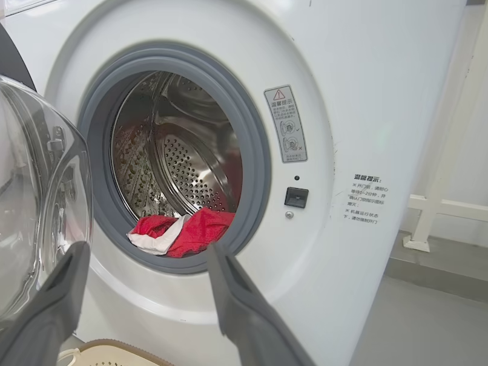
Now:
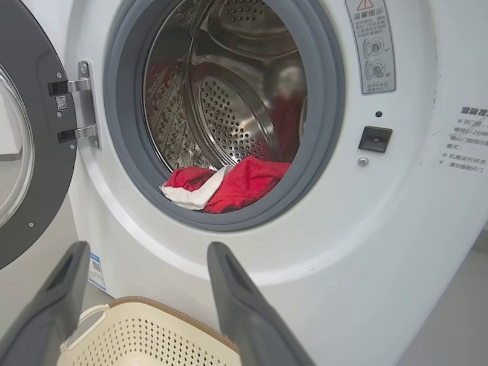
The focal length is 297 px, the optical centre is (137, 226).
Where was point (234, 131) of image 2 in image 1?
[194, 182]
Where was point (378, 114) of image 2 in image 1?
[296, 178]
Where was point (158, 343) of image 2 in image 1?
out of view
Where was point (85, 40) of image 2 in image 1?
[59, 107]
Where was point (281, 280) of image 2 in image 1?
hidden
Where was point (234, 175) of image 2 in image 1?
[192, 224]
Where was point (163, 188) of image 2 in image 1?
[130, 235]
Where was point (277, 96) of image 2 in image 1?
[229, 153]
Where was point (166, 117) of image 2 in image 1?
[133, 169]
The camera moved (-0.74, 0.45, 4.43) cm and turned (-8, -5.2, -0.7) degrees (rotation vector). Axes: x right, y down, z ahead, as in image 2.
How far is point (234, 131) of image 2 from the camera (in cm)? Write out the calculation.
Same point in image 1: (194, 182)
Lens distortion: small
With the camera's turn undone = (194, 182) rotated by (8, 5.2, 0.7) degrees = (226, 138)
Parallax in x = 226 − 234 = -8 px, too small to triangulate
Depth by eye ≈ 74.6 cm
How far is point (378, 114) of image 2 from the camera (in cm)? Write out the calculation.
Same point in image 1: (296, 178)
Lens distortion: too large to triangulate
Depth by eye ≈ 25.7 cm
